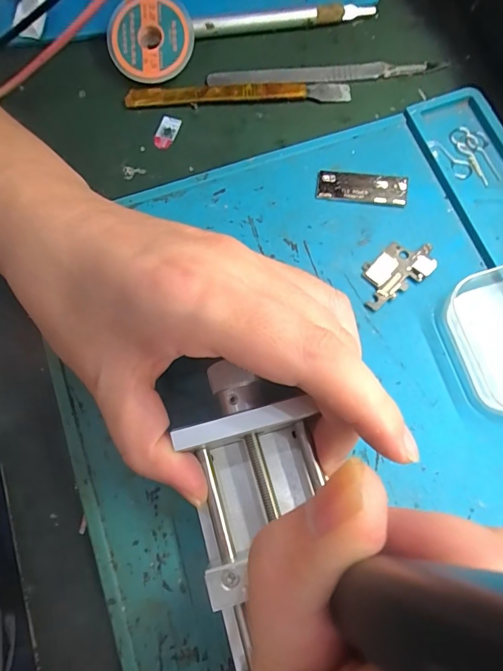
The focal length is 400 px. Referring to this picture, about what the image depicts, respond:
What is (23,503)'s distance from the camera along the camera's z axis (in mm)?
158

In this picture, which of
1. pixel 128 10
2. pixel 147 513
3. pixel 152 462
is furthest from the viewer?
pixel 128 10

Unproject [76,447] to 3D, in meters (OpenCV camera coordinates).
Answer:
(-0.075, 0.048, 0.163)

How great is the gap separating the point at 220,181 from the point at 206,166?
0.037 feet

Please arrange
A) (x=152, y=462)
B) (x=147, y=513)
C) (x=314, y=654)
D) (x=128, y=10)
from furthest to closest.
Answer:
1. (x=128, y=10)
2. (x=147, y=513)
3. (x=152, y=462)
4. (x=314, y=654)

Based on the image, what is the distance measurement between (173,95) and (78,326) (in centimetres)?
15.9

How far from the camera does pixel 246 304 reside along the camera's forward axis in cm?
11.4

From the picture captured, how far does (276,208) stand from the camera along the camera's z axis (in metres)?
0.208

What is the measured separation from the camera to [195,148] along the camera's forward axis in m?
0.223

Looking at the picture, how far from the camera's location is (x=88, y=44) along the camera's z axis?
0.246 m

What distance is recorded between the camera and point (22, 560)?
0.151 m

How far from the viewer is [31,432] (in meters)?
0.170

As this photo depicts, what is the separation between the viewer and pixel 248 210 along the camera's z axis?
8.13 inches

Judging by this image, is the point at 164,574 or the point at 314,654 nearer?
the point at 314,654

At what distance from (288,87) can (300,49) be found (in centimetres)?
3.5

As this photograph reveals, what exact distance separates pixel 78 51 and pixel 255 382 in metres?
0.228

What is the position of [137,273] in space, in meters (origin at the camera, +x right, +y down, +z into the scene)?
(-0.034, -0.018, 0.121)

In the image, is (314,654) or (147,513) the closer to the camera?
(314,654)

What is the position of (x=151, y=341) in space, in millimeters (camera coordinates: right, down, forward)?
(-31, 3, 123)

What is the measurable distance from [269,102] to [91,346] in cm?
17.0

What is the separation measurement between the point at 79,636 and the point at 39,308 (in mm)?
128

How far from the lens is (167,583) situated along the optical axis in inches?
5.77

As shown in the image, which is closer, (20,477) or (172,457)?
(172,457)
